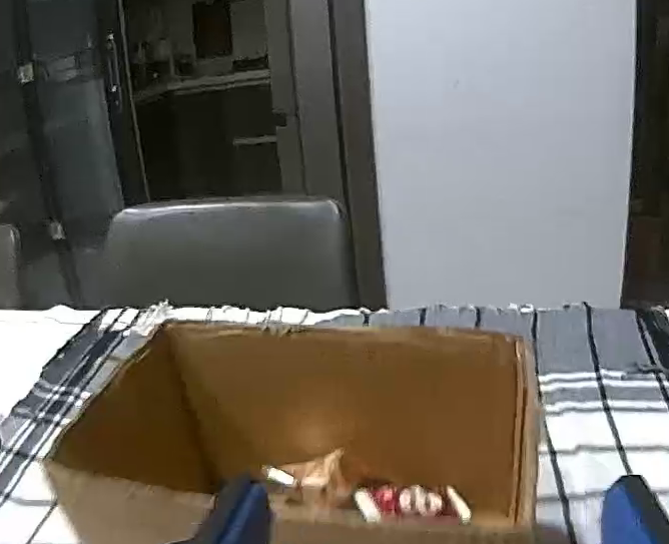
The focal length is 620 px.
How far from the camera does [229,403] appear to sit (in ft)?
1.318

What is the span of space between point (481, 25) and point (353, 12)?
282mm

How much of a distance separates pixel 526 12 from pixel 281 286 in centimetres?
85.5

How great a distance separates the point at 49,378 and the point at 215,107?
3.045 m

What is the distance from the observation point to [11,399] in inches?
24.25

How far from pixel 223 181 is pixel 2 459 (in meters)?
3.204

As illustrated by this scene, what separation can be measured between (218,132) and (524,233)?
2517 millimetres

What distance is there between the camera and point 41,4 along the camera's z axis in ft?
5.083

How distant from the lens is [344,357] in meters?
0.362

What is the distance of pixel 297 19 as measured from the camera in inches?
59.30

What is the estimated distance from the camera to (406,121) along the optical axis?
1362 mm

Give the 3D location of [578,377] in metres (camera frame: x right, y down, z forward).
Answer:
(0.222, 0.096, 0.528)

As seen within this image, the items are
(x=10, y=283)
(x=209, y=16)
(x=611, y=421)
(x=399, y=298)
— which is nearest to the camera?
(x=611, y=421)

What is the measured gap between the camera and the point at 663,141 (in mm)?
3017

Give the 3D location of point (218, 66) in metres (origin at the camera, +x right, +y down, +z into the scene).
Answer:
(-0.758, -1.291, 3.720)

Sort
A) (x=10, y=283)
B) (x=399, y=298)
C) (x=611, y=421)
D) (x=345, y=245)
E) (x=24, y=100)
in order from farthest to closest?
(x=24, y=100) > (x=399, y=298) > (x=10, y=283) > (x=345, y=245) > (x=611, y=421)

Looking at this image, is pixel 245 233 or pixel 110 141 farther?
pixel 110 141

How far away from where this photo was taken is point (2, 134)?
5.770 feet

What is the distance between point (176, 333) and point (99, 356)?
1.125 ft

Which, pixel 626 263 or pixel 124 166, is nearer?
pixel 626 263

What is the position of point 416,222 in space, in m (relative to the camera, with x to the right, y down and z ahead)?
(0.192, -0.117, 1.458)

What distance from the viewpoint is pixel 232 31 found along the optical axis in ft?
11.976
